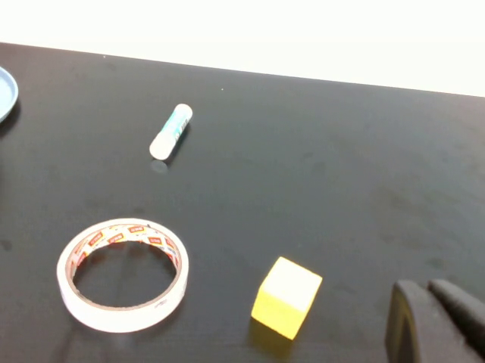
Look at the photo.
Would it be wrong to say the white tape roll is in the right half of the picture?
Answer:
Yes.
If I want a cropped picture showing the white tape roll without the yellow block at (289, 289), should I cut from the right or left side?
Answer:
Right.
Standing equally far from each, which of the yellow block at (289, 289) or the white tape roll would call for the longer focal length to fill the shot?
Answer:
The yellow block.
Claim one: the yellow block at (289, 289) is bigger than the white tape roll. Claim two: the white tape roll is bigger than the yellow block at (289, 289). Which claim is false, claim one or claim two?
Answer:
Claim one.
